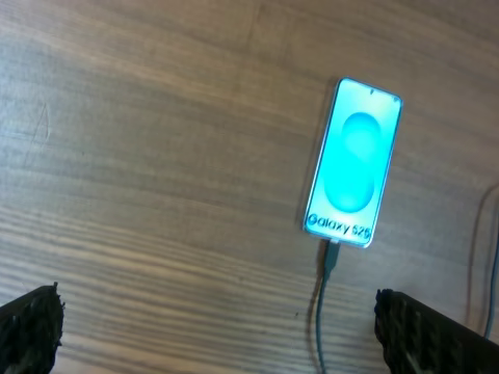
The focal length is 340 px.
- the phone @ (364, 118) forward offset from the gripper tips along the gripper's axis: 23.9 centimeters
- required lateral move for the phone: Right
